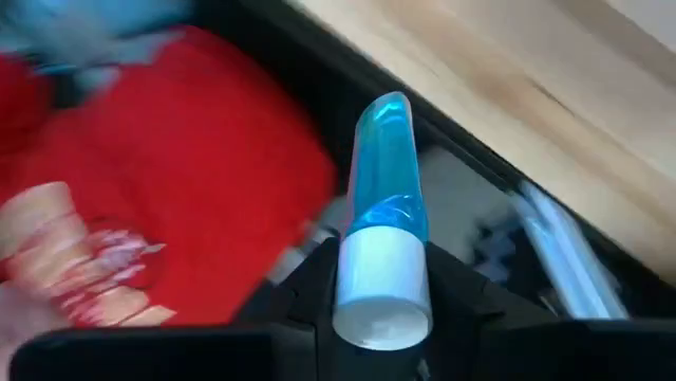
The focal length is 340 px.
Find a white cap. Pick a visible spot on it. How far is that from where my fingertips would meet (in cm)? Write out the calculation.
Where the fingertips would meet: pixel (378, 247), depth ~ 10.9 cm
White cap: pixel (383, 311), depth ~ 7.2 cm
Forward = object depth - fingertip depth = 7.2 - 10.9 = -3.7 cm
Right of the fingertips ~ -0.2 cm
Down from the fingertips ~ 0.7 cm
Distance = sqrt(forward**2 + right**2 + down**2) = sqrt((-3.7)**2 + (-0.2)**2 + 0.7**2) = 3.8 cm
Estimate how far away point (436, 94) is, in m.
0.214
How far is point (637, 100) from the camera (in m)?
0.163
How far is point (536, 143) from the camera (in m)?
0.201
